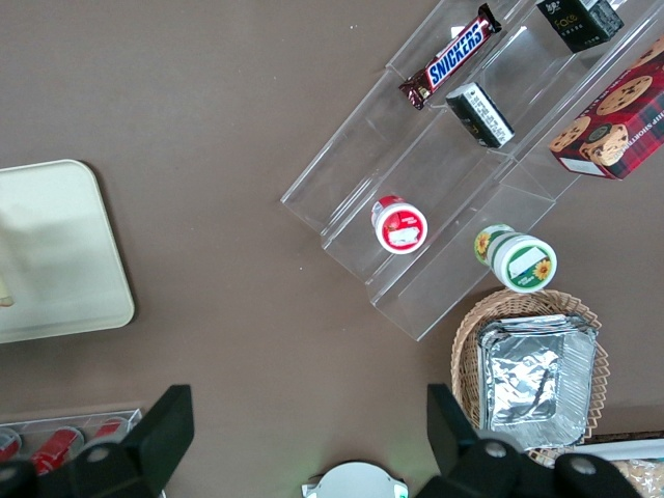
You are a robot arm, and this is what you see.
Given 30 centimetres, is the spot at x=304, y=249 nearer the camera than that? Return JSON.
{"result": false}
